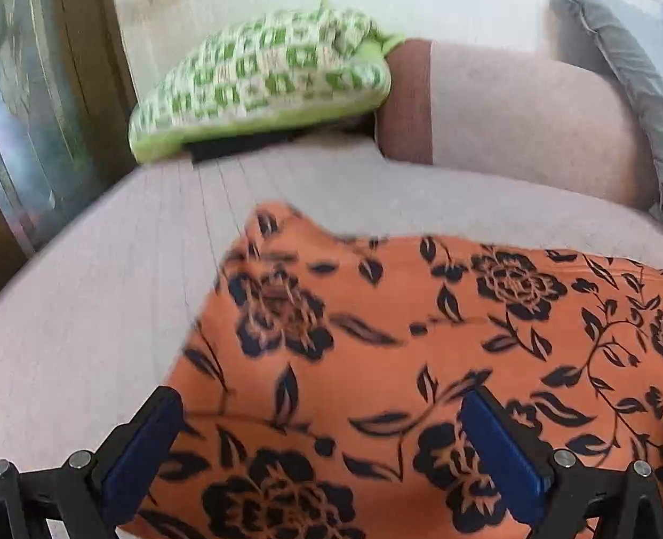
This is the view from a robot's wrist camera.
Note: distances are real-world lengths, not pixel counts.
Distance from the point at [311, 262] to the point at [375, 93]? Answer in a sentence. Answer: A string stretched from the point at [375, 93] to the point at [311, 262] would measure 0.321 m.
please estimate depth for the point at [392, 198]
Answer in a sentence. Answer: In this image, the depth of the point at [392, 198] is roughly 0.392 m.
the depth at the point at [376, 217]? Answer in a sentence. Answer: In camera coordinates, the point at [376, 217] has a depth of 0.358 m.
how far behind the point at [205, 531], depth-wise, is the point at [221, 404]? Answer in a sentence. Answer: The extra depth of the point at [221, 404] over the point at [205, 531] is 0.056 m.
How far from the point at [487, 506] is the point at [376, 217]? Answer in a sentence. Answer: Going straight from the point at [376, 217] to the point at [487, 506] covers 0.299 m.
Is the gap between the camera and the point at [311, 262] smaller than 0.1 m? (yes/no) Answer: No
